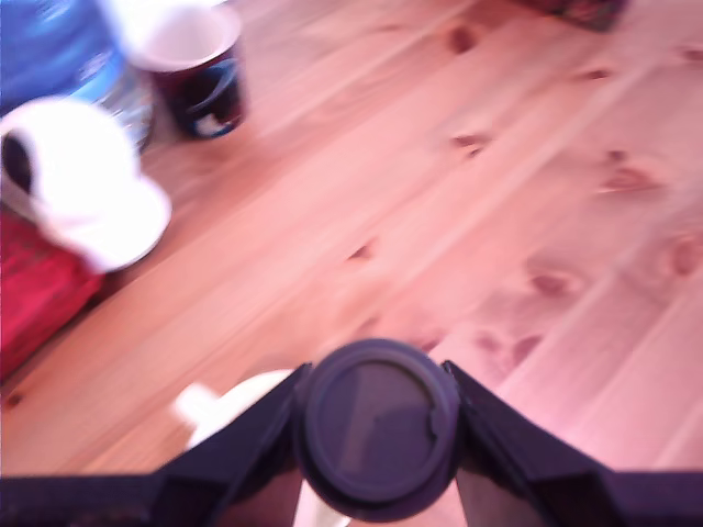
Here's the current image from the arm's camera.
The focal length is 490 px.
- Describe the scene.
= A dark gripper holds a dark round object above a wooden table with visible knots. A white cup is partly hidden beneath it. At the upper left are a dark cup, something blue and clear, and a white cap-like item beside something red.
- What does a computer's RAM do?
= It temporarily holds the data and programs the computer is currently using.
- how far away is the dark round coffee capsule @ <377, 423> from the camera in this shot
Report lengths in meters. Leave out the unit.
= 0.095
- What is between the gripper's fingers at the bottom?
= A dark round object
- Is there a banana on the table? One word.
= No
